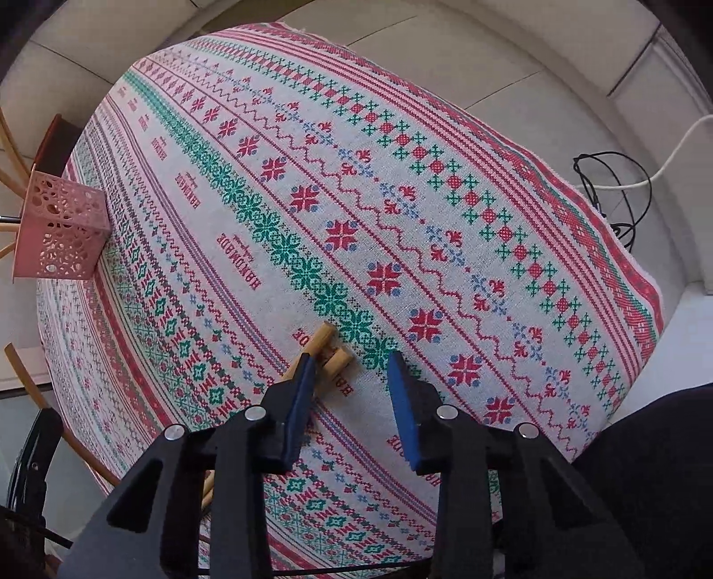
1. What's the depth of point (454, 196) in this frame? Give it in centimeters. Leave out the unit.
11.6
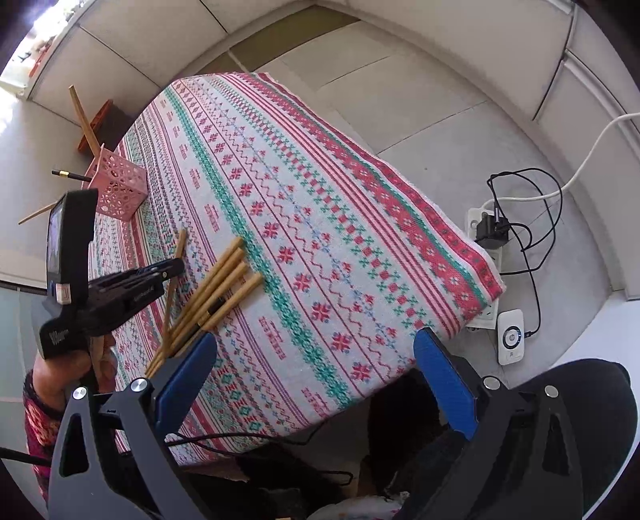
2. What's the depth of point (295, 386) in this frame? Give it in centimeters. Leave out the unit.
18.9
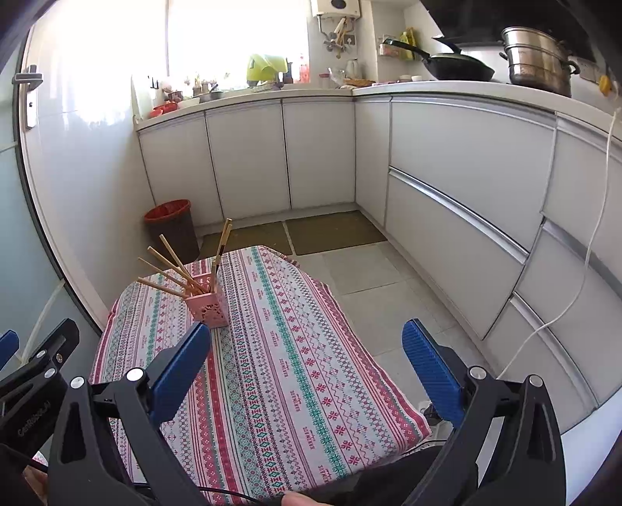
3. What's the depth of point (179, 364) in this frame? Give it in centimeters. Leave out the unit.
7.9
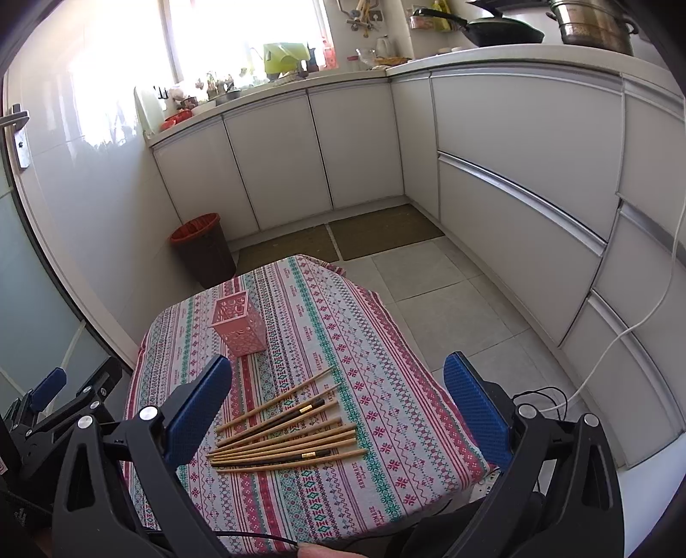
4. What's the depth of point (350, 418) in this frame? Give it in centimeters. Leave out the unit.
36.2
